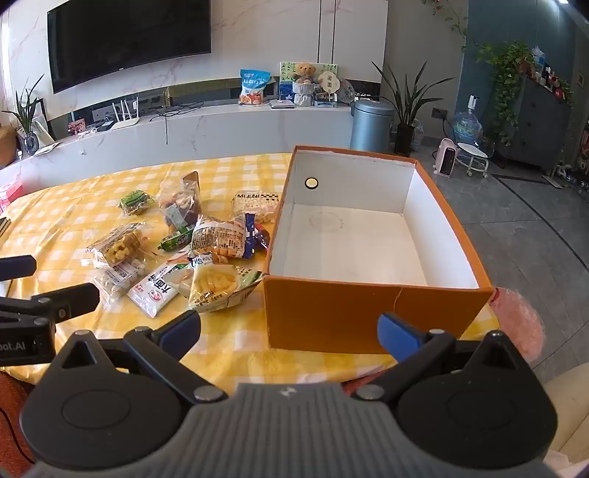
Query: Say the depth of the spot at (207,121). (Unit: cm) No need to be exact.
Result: 150cm
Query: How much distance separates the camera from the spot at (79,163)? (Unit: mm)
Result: 1439mm
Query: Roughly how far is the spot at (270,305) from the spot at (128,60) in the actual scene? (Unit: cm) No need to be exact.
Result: 190cm
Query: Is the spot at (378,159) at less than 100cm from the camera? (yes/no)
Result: yes
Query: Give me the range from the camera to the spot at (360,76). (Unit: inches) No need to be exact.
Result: 65in
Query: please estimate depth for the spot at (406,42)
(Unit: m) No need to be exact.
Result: 1.48m
